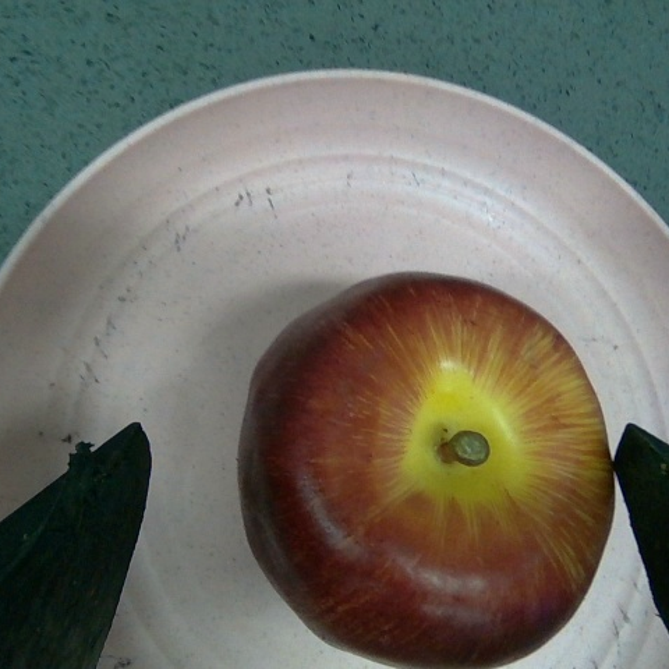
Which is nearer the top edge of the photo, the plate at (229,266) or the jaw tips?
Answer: The plate at (229,266)
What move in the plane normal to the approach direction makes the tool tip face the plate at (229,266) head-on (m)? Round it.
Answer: Left 0.04 m, up 0.00 m
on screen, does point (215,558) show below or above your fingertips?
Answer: Below
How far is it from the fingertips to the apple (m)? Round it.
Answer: 0.01 m
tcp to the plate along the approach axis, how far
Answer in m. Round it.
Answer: 0.08 m
